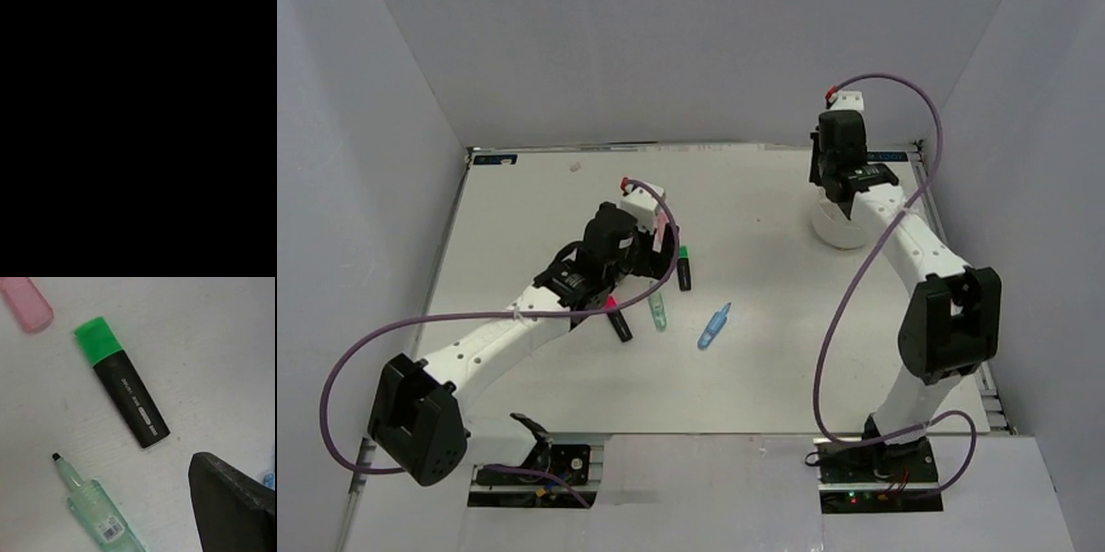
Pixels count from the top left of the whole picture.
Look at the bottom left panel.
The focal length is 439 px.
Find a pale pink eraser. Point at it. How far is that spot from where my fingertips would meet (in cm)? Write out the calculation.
Where the fingertips would meet: at (68, 460), depth ~ 14.9 cm
Pale pink eraser: at (17, 286), depth ~ 34.7 cm
Forward = object depth - fingertip depth = 34.7 - 14.9 = 19.8 cm
Right of the fingertips ~ -4.8 cm
Down from the fingertips ~ -11.6 cm
Distance = sqrt(forward**2 + right**2 + down**2) = sqrt(19.8**2 + (-4.8)**2 + (-11.6)**2) = 23.4 cm
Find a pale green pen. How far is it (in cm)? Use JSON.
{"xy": [109, 522], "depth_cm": 30.6}
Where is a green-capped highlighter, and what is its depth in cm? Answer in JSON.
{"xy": [123, 381], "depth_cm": 32.5}
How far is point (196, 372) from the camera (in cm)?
34.0
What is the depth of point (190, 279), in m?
0.357
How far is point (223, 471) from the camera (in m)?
0.121
